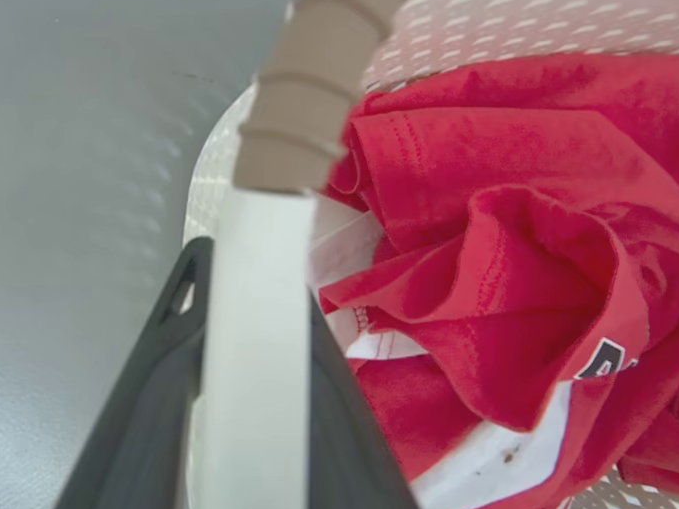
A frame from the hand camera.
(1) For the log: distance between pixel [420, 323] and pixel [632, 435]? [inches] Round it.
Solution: 4
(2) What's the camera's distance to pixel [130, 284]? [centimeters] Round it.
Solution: 19
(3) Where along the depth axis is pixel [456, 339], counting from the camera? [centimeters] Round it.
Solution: 15
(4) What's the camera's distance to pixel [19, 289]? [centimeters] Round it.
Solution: 17
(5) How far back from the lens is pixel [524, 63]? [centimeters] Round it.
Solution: 17
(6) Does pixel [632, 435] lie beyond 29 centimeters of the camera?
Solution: No
